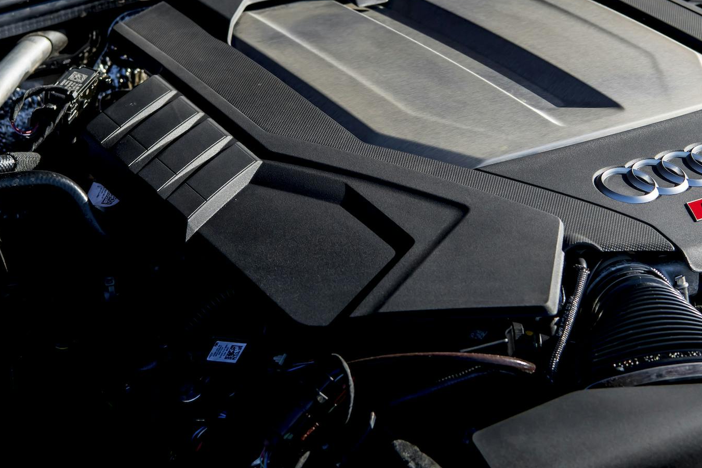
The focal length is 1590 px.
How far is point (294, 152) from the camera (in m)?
1.248
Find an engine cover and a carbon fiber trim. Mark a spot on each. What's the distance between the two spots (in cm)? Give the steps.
Engine cover: pixel (495, 125), depth ≈ 128.5 cm
Carbon fiber trim: pixel (333, 135), depth ≈ 126.8 cm
Difference across the image ≈ 12.9 cm
Depth difference = 128.5 - 126.8 = 1.7 cm
Distance = √(difference across the image² + depth difference²) = √(12.9² + 1.7²) = 13.0 cm
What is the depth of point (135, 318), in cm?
126.0
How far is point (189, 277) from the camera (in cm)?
126.9
